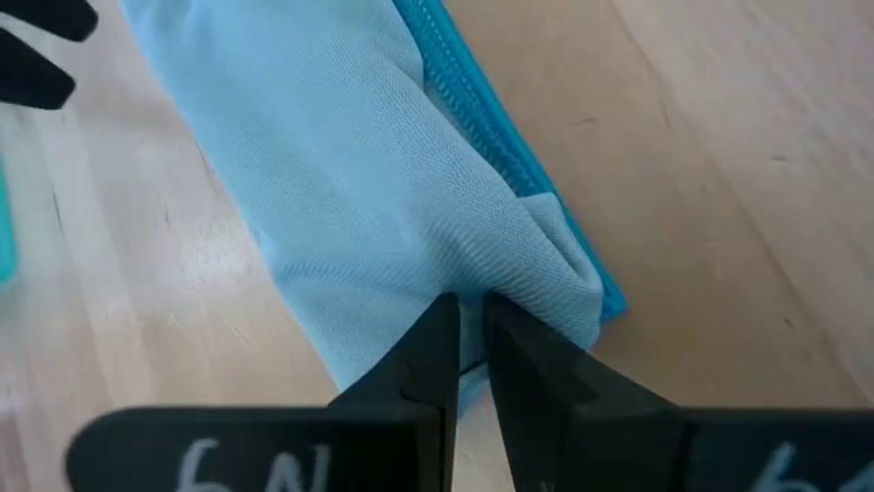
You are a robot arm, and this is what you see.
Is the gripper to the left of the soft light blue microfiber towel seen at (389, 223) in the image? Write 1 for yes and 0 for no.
0
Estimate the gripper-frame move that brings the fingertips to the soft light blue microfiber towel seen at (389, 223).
0.023 m to the left / 0.021 m up / 0.015 m forward
